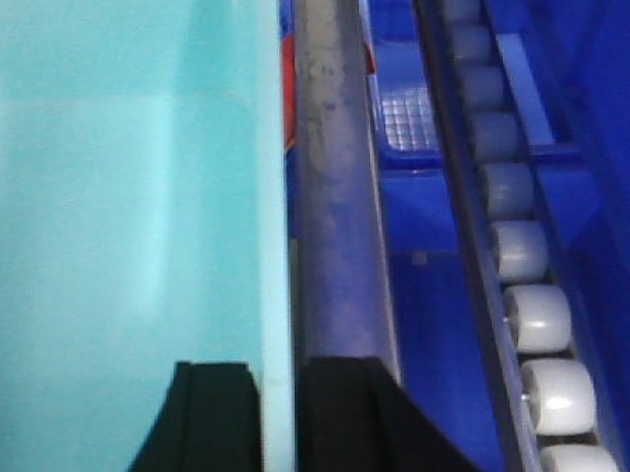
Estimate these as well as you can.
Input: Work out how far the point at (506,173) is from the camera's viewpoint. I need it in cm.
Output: It's roughly 35.7 centimetres from the lens.
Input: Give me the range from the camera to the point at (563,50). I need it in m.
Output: Roughly 0.467 metres.
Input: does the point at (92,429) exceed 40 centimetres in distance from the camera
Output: no
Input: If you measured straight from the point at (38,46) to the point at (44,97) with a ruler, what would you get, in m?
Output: I'd say 0.021 metres.
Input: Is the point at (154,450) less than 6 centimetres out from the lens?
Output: no
